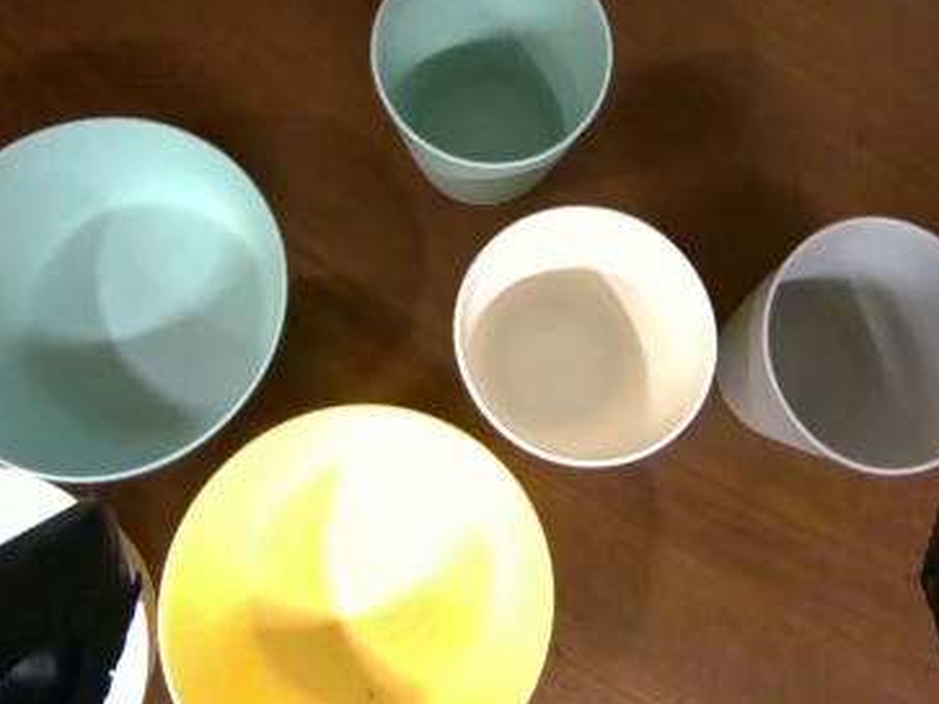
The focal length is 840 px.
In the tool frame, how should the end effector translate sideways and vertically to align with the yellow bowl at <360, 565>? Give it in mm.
64 to the left, 165 down
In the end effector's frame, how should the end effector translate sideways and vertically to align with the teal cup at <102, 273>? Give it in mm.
165 to the left, 77 down
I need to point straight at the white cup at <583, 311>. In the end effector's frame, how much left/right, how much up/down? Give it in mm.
18 to the right, 96 down
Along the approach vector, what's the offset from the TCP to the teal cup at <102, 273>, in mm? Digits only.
209
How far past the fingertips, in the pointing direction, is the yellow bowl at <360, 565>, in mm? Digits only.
150
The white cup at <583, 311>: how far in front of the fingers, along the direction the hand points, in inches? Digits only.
8.5
